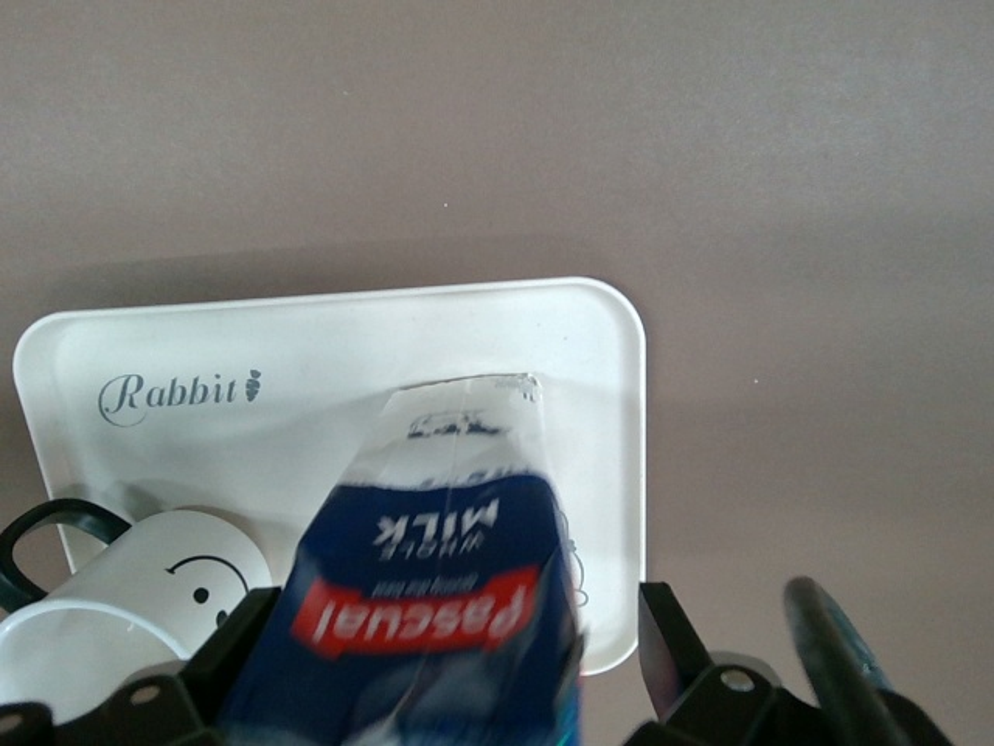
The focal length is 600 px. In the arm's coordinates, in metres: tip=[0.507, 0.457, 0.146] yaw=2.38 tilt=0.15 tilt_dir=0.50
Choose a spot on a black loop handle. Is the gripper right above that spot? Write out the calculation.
Black loop handle: at (67, 512)
Going straight down, the gripper lands at: (489, 418)
Offset right in the picture ≈ -0.207 m
Offset up in the picture ≈ -0.039 m
Picture right, in the arm's axes = (cos(yaw), sin(yaw)) = (cos(2.38), sin(2.38)) = (-0.724, 0.690)
Picture up, in the arm's axes = (-sin(yaw), cos(yaw)) = (-0.690, -0.724)
Move = offset right · picture right + offset up · picture up = -0.207 · (-0.724, 0.690) + (-0.039) · (-0.690, -0.724) = (0.177, -0.115) m
Goal = tip + move = (0.507, 0.457) + (0.177, -0.115) = (0.684, 0.342) m
Length of the move = √(0.177² + (-0.115)²) = 0.211 m
Lined up (within 0.02 m)? 0.211 ≥ 0.02, so no
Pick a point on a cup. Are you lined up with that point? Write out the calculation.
Cup: at (149, 599)
Going straight down, the gripper lands at: (489, 418)
Offset right in the picture ≈ -0.138 m
Offset up in the picture ≈ -0.053 m
Picture right, in the arm's axes = (cos(yaw), sin(yaw)) = (cos(2.38), sin(2.38)) = (-0.724, 0.690)
Picture up, in the arm's axes = (-sin(yaw), cos(yaw)) = (-0.690, -0.724)
Move = offset right · picture right + offset up · picture up = -0.138 · (-0.724, 0.690) + (-0.053) · (-0.690, -0.724) = (0.136, -0.057) m
Goal = tip + move = (0.507, 0.457) + (0.136, -0.057) = (0.643, 0.400) m
Length of the move = √(0.136² + (-0.057)²) = 0.147 m
Lined up (within 0.02 m)? 0.147 ≥ 0.02, so no
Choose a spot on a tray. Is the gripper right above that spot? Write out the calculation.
Tray: at (233, 411)
Going straight down, the gripper lands at: (489, 418)
Offset right in the picture ≈ -0.130 m
Offset up in the picture ≈ 0.005 m
Picture right, in the arm's axes = (cos(yaw), sin(yaw)) = (cos(2.38), sin(2.38)) = (-0.724, 0.690)
Picture up, in the arm's axes = (-sin(yaw), cos(yaw)) = (-0.690, -0.724)
Move = offset right · picture right + offset up · picture up = -0.130 · (-0.724, 0.690) + 0.005 · (-0.690, -0.724) = (0.091, -0.093) m
Goal = tip + move = (0.507, 0.457) + (0.091, -0.093) = (0.598, 0.364) m
Length of the move = √(0.091² + (-0.093)²) = 0.130 m
Lined up (within 0.02 m)? 0.130 ≥ 0.02, so no
